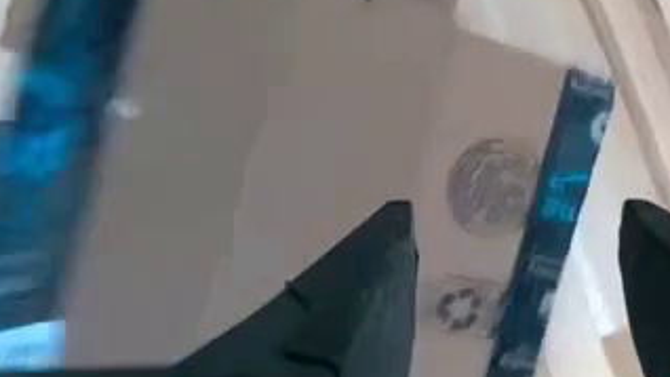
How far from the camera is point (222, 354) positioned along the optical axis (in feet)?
0.22

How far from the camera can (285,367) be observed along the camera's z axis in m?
0.07

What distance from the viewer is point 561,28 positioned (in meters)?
0.44

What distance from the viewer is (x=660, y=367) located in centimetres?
8.6

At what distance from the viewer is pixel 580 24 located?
1.447 ft

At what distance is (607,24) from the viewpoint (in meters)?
0.44

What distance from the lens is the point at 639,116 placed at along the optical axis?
44.1cm

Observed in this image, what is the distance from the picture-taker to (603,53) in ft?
1.44
